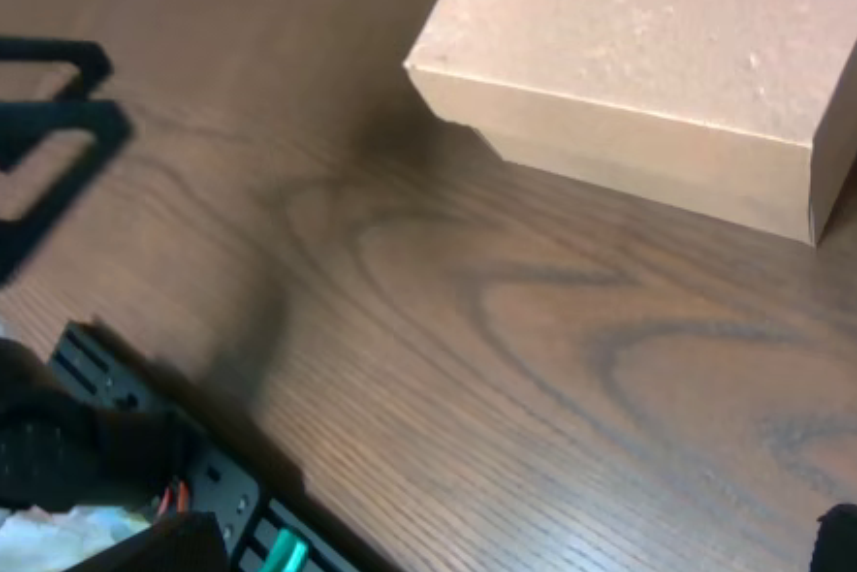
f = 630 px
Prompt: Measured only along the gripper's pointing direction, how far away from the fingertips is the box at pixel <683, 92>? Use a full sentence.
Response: The approach-axis offset between the TCP and the box at pixel <683, 92> is 17.9 cm.

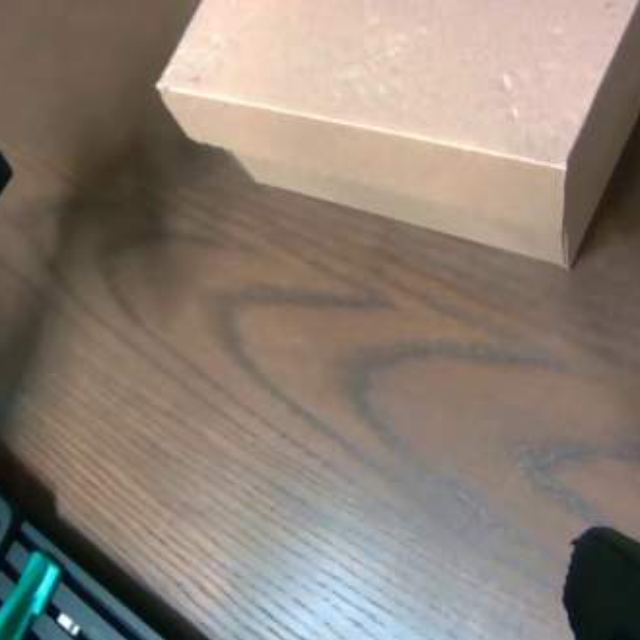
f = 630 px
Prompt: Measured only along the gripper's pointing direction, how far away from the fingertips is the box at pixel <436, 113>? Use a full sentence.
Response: The approach-axis offset between the TCP and the box at pixel <436, 113> is 17.9 cm.

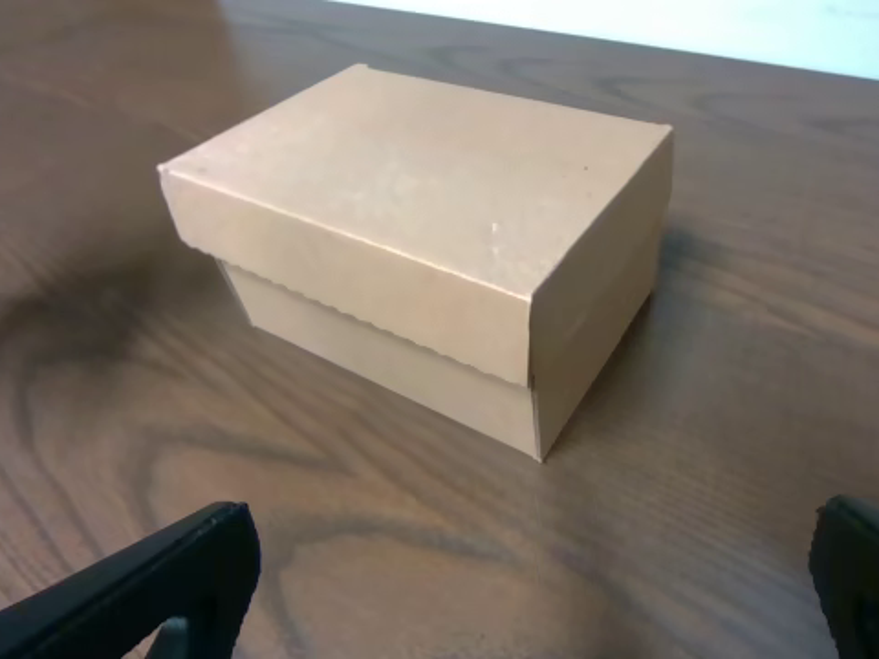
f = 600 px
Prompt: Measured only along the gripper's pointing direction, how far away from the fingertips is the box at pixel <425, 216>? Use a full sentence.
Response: The approach-axis offset between the TCP and the box at pixel <425, 216> is 15.0 cm.

